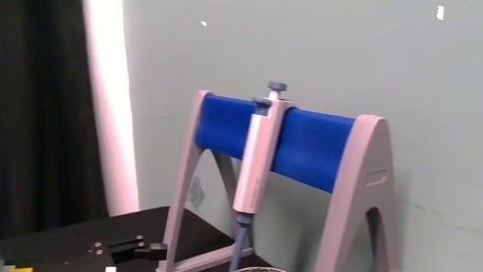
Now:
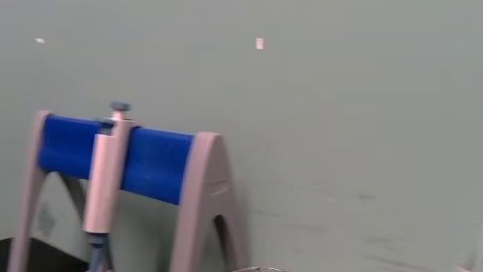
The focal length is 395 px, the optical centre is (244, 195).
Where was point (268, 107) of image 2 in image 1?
[444, 88]
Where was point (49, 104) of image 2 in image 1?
[208, 84]
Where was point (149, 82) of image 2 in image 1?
[306, 61]
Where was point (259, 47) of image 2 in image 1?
[439, 19]
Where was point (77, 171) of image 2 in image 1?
[230, 149]
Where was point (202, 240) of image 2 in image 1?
[353, 232]
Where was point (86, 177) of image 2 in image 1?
[239, 156]
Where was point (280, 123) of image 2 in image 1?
[457, 107]
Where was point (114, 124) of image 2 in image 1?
[270, 104]
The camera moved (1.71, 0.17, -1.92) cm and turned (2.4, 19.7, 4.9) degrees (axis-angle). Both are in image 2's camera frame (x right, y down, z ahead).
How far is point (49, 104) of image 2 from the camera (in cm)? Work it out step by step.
Same point in image 1: (208, 84)
Lens distortion: small
With the camera's turn undone = (208, 84) rotated by (-2.4, -19.7, -4.9) degrees = (52, 101)
Disparity in x = 52 − 49 = 3 px, too small to triangulate
Depth by eye ≈ 66.4 cm
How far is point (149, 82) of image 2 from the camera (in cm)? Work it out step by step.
Same point in image 1: (306, 61)
Lens distortion: small
With the camera's turn undone = (306, 61) rotated by (-2.4, -19.7, -4.9) degrees = (158, 79)
Disparity in x = 158 − 149 = 9 px, too small to triangulate
Depth by eye ≈ 51.9 cm
